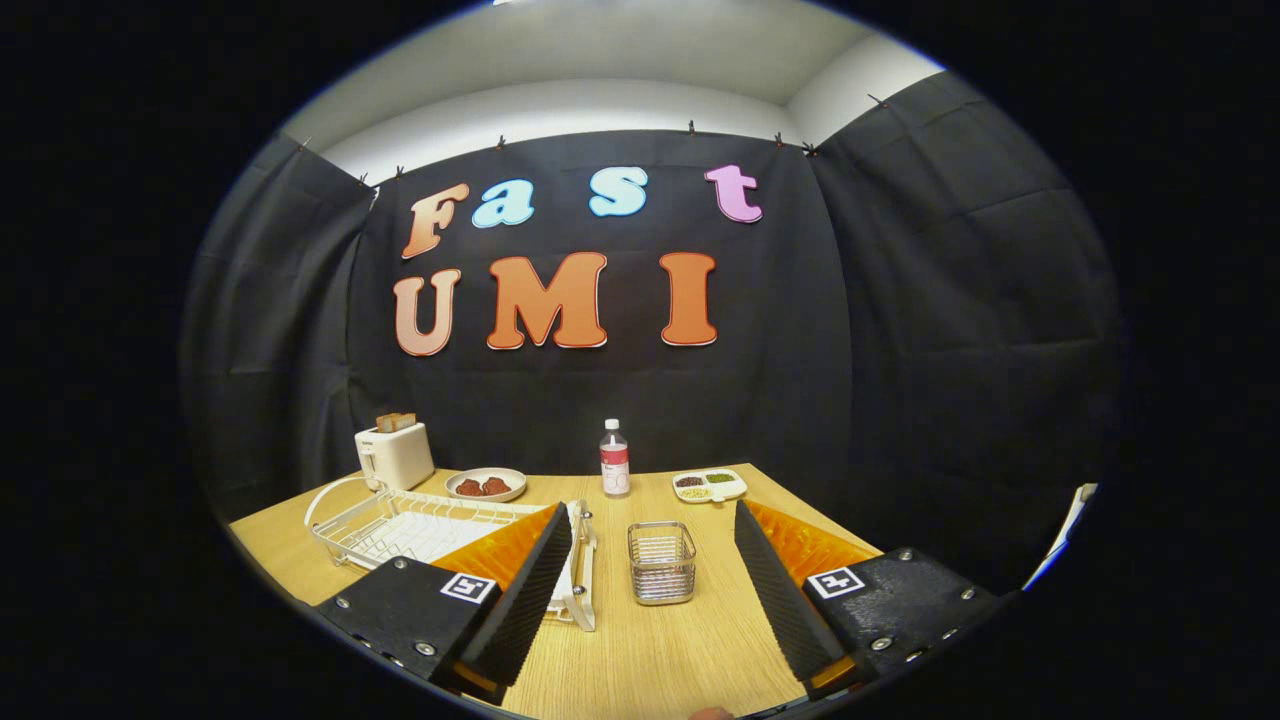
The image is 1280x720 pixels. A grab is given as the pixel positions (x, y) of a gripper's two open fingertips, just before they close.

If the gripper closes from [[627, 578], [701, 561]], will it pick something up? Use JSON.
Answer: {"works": true}

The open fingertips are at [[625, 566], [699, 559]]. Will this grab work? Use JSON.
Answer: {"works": true}

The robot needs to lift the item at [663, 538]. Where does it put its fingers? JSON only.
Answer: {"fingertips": [[625, 566], [699, 560]]}

